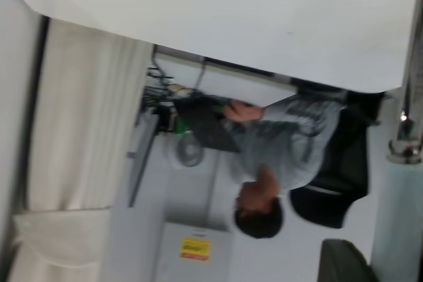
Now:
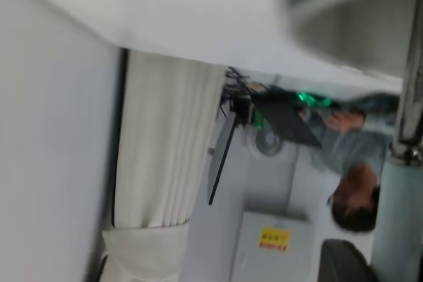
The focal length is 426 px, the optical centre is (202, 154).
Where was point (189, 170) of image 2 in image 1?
[112, 151]
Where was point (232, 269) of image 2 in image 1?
out of view
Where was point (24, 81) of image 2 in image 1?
out of view
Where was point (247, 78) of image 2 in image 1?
[171, 79]
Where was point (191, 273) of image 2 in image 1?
out of view
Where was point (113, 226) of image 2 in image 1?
[26, 210]
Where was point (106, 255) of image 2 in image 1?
[19, 243]
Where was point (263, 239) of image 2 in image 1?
[184, 250]
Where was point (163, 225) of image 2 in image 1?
[82, 208]
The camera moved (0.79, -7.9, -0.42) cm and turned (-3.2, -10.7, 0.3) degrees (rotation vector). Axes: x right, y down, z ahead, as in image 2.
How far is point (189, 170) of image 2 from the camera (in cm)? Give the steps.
In image 1: (112, 151)
Lens distortion: small
Without the rotation = (112, 151) rotated by (3.2, 10.7, -0.3) degrees = (193, 128)
Parallax in y = 128 − 170 = -42 px
Pixels from centre = 128 − 154 = -26 px
Depth = (focal length × move down − pixels from centre × move ahead) / parallax = (426 × (-7.9) − (-26) × (-0.42)) / (-42) = (-3365.4 − 10.92) / (-42) = -3376.32 / (-42) = 80.4 cm
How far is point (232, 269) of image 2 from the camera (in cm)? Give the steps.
In image 1: out of view, so can't triangulate
Estimated depth ≈ 269.2 cm
